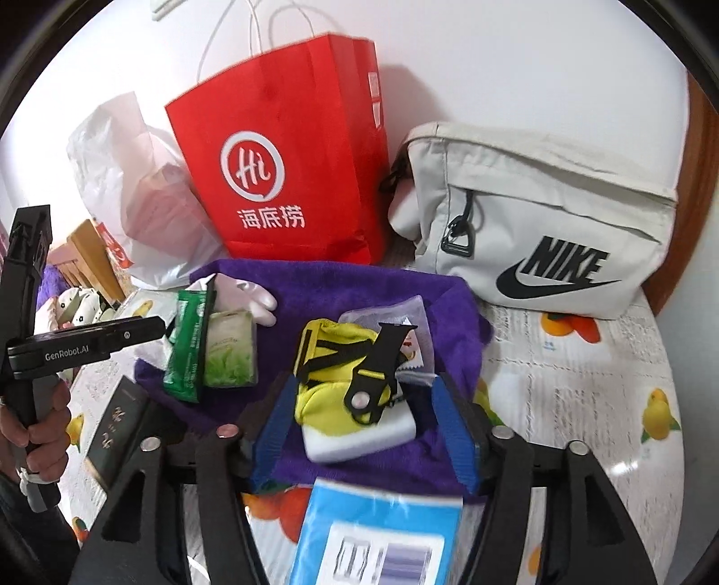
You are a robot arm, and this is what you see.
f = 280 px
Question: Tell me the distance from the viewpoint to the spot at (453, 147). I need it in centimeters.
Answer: Estimated at 20.9 centimeters.

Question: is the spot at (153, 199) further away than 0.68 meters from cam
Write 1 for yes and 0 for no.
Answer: 0

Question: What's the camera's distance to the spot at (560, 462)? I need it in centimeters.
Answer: Roughly 6.1 centimeters from the viewpoint.

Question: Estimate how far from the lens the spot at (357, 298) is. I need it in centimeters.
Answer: Roughly 30.3 centimeters from the viewpoint.

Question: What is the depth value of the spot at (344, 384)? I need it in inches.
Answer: 6.7 inches.

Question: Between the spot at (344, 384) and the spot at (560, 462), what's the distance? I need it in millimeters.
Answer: Estimated: 133 millimeters.

